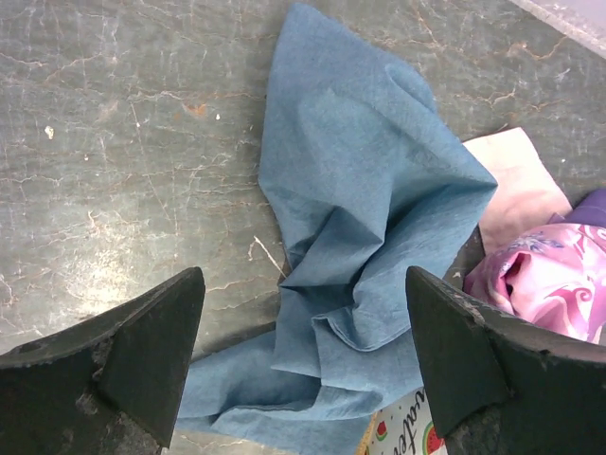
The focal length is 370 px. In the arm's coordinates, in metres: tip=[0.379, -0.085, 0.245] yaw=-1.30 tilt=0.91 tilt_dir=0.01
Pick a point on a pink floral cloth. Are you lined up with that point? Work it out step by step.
Pink floral cloth: at (545, 279)
Spot straight below the gripper: (233, 245)
Offset right in the image ≈ 0.275 m
Offset up in the image ≈ -0.034 m
Image right, in the arm's axes = (cos(yaw), sin(yaw)) = (cos(-1.30), sin(-1.30)) = (0.267, -0.964)
Image up, in the arm's axes = (-sin(yaw), cos(yaw)) = (0.964, 0.267)
Move = offset right × image right + offset up × image up = 0.275 × (0.267, -0.964) + (-0.034) × (0.964, 0.267) = (0.041, -0.274) m
New position = tip + move = (0.379, -0.085) + (0.041, -0.274) = (0.420, -0.359) m
Length of the move = √(0.041² + (-0.274)²) = 0.277 m
Lined up (within 0.02 m)? 0.277 ≥ 0.02, so no
